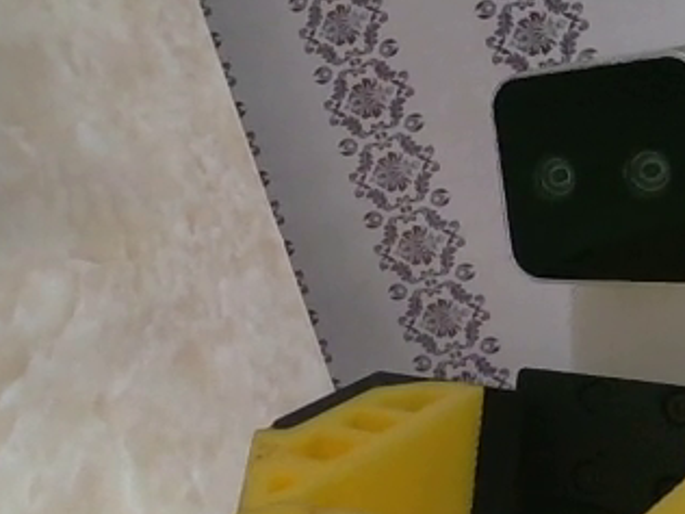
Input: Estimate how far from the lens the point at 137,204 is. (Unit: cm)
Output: 45.4 centimetres
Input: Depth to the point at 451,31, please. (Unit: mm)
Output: 629 millimetres
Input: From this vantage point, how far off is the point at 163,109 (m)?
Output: 0.511 metres
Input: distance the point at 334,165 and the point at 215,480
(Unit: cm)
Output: 30.2 centimetres
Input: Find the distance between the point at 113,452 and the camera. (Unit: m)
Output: 0.381 metres
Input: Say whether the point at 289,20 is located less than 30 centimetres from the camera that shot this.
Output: no
